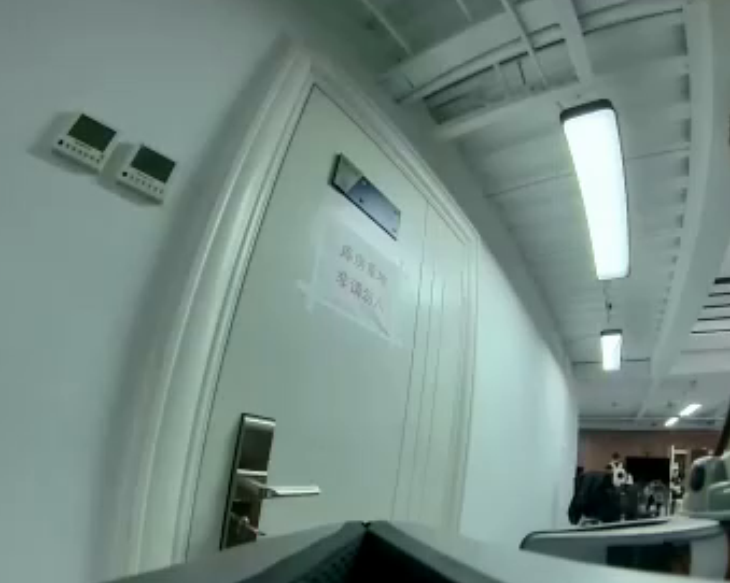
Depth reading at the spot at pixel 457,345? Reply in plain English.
Close to 120.0 cm.
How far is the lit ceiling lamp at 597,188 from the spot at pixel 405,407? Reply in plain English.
Somewhere around 117.9 cm.
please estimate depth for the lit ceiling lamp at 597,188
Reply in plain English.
It's about 119.1 cm away.
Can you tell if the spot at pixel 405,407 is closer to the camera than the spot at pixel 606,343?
yes
